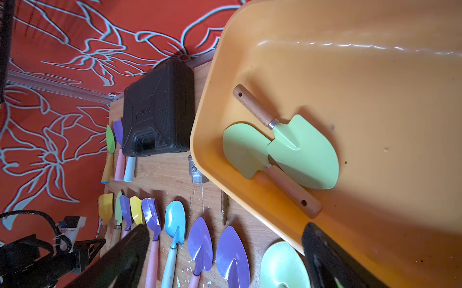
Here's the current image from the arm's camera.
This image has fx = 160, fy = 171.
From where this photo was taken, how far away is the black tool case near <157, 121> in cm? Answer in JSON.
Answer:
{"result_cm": 35.5}
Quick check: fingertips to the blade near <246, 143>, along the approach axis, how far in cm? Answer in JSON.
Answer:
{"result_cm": 19.2}
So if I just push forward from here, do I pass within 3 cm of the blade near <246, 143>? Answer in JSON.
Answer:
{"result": false}
